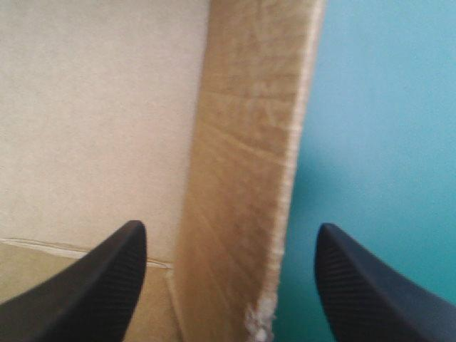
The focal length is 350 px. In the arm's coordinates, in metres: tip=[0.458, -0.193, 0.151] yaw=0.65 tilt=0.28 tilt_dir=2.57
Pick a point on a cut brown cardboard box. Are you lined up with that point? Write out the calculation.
Cut brown cardboard box: pixel (129, 124)
Spot straight below the gripper: (242, 199)
Offset right in the picture: about -0.064 m
Offset up in the picture: about 0.040 m
Picture right, in the arm's axes = (cos(yaw), sin(yaw)) = (cos(0.65), sin(0.65)) = (0.796, 0.605)
Picture up, in the arm's axes = (-sin(yaw), cos(yaw)) = (-0.605, 0.796)
Move = offset right * picture right + offset up * picture up = -0.064 * (0.796, 0.605) + 0.040 * (-0.605, 0.796) = (-0.075, -0.007) m
New position = tip + move = (0.458, -0.193) + (-0.075, -0.007) = (0.383, -0.200) m
Distance to move = sqrt((-0.075)^2 + (-0.007)^2) = 0.075 m
Lined up (within 0.02 m)? 0.075 >= 0.02, so no
